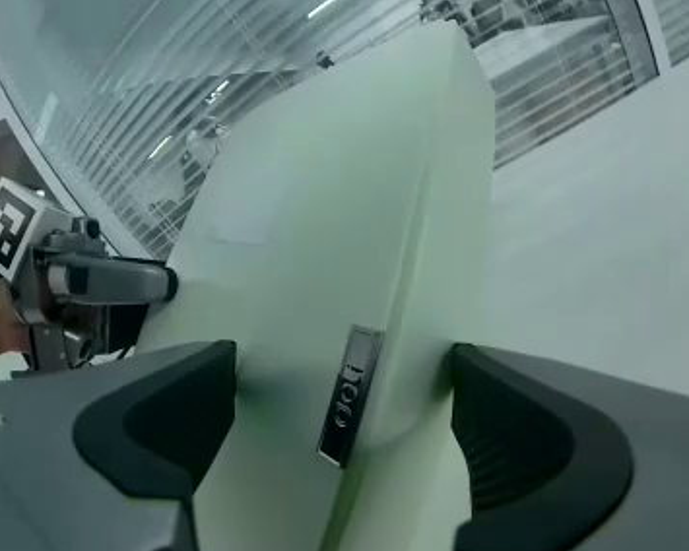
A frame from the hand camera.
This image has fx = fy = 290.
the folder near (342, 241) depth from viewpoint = 3.7 in.
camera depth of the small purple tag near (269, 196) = Not in view.
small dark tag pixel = (346, 398)
